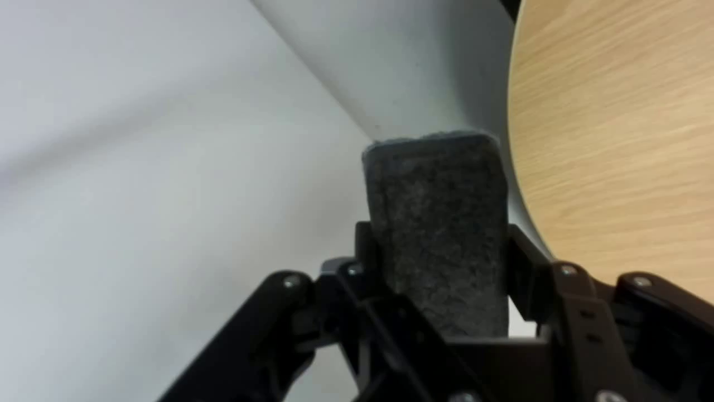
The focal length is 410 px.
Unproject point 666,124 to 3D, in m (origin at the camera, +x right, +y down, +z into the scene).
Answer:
(0.255, -0.065, 0.342)

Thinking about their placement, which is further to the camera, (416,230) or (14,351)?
(14,351)

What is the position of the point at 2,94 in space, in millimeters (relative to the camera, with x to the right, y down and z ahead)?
(-196, -59, 225)

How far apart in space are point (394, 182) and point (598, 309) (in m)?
0.077

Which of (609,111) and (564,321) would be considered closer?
(564,321)

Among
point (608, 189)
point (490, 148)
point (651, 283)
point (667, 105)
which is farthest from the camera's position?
point (608, 189)

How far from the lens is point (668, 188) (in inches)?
14.74

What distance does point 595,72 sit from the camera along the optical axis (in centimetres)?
33.4

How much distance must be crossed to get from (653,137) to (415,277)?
0.313 meters

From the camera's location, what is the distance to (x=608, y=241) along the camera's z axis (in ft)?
1.411

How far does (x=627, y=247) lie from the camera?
42.6 cm

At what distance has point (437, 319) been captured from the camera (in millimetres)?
161

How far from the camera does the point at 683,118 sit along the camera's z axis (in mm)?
334

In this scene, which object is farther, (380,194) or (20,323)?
(20,323)

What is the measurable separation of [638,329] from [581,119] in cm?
29.4

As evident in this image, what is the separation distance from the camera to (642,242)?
417 millimetres

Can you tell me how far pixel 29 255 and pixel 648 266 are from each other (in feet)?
1.742

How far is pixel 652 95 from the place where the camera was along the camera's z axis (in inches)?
13.04

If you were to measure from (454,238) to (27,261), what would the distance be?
23.8 centimetres

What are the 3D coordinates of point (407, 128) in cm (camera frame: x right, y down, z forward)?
(4.7, -7.5, 41.2)

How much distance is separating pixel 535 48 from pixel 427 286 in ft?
0.875

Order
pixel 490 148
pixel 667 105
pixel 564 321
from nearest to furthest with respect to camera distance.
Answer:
1. pixel 564 321
2. pixel 490 148
3. pixel 667 105

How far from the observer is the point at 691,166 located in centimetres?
35.6
